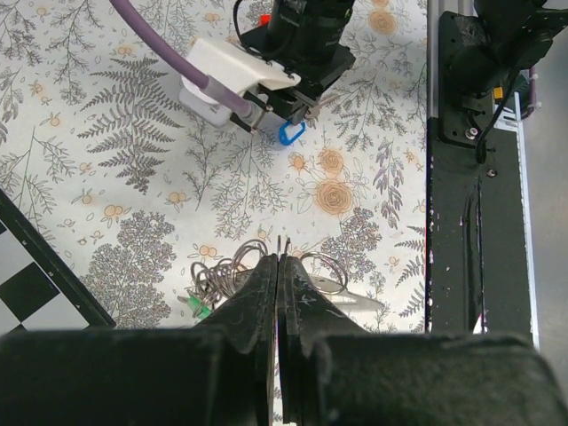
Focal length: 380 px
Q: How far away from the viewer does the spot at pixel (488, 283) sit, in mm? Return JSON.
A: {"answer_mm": 408}
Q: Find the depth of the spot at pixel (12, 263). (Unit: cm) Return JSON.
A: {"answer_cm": 31.3}
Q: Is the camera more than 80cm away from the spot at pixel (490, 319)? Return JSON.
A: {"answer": false}
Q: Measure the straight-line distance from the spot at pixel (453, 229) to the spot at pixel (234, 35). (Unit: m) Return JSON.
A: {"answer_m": 0.335}
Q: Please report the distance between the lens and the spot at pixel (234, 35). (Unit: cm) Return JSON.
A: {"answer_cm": 44.7}
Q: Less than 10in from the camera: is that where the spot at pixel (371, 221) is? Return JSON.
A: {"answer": false}
